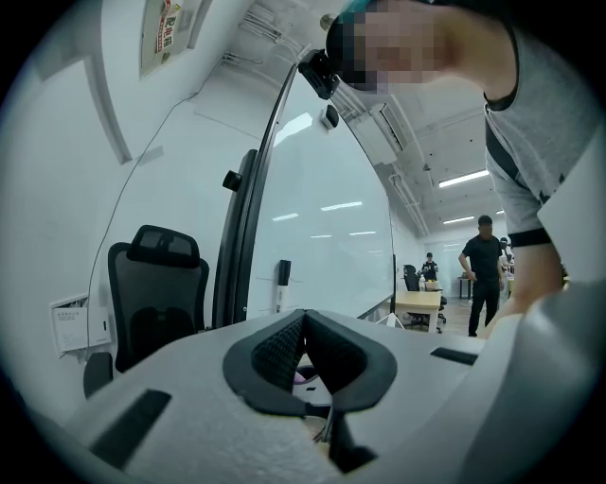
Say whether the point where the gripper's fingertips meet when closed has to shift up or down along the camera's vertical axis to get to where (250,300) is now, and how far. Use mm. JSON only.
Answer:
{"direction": "down", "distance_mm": 30}

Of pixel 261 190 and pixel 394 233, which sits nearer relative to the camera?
pixel 261 190

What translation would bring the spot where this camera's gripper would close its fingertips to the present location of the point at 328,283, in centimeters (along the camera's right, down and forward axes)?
(5.9, 5.1, 21.8)

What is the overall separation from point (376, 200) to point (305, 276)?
2.463 feet

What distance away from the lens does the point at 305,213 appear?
28.7cm

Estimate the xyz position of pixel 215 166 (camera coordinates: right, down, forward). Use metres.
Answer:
(-0.627, -0.538, 0.911)

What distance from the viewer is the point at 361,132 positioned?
1.647 metres

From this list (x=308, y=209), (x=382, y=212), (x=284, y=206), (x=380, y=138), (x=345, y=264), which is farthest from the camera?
(x=380, y=138)

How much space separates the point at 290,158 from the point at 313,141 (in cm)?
13.7

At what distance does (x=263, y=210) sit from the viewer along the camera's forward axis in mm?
214

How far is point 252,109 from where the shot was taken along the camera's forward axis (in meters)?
1.143

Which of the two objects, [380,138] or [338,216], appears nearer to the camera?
[338,216]

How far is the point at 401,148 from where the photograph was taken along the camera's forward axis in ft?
5.807

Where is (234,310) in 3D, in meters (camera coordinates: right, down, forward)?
(-0.078, 0.085, 0.152)

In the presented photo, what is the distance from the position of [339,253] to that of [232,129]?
1.371 meters

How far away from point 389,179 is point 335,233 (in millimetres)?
2835

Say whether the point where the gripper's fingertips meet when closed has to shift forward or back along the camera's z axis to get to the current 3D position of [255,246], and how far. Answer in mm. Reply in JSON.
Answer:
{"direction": "forward", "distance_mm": 88}

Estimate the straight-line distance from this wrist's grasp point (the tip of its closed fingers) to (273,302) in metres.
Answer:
0.119

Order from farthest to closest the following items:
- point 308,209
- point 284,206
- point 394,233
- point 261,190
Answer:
point 394,233 → point 308,209 → point 284,206 → point 261,190

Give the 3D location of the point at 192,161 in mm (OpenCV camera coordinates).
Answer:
(-752, -549, 796)

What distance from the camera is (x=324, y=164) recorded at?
0.365m

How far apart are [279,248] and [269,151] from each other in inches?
6.61

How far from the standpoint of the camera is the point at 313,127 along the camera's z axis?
351mm

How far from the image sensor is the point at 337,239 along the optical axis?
1.238 ft

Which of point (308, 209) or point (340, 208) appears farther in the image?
point (340, 208)

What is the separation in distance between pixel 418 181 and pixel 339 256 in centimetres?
469.6

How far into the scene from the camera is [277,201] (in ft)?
0.777
